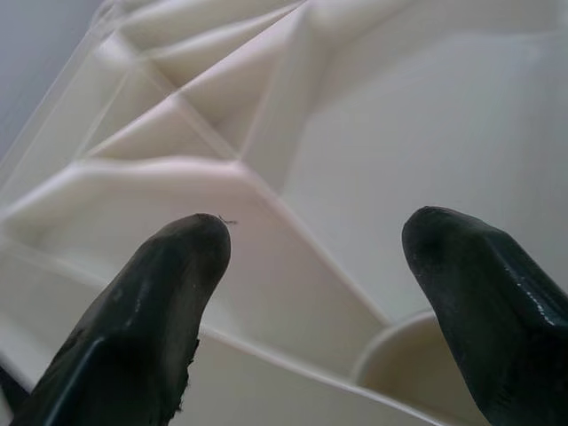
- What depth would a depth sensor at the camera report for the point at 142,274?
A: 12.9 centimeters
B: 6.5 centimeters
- B
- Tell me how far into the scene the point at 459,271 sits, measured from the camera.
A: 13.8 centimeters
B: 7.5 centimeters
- B
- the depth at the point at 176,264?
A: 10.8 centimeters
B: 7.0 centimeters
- B
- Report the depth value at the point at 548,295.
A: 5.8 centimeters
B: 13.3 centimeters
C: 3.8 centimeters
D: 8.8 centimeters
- A
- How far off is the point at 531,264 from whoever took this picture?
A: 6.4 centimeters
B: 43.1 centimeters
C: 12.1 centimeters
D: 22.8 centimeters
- A
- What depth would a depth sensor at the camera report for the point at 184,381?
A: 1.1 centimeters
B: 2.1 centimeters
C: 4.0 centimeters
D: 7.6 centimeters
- D
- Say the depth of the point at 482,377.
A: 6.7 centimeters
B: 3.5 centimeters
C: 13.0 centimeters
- A
